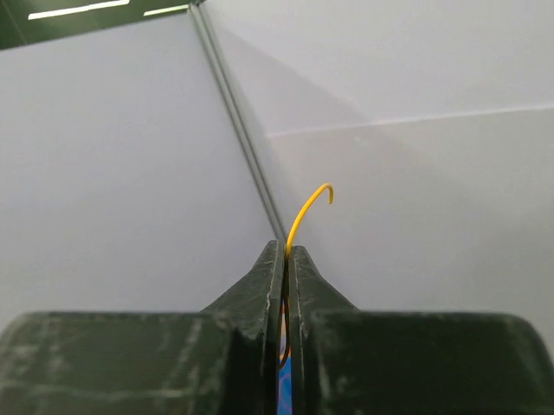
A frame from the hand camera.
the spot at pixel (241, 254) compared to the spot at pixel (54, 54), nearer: the spot at pixel (54, 54)
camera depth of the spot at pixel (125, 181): 85 cm
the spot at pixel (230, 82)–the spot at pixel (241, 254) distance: 47 cm
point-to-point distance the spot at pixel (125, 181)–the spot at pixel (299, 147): 41 cm
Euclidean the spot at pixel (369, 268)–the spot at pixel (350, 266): 6 cm
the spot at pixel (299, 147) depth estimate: 91 cm
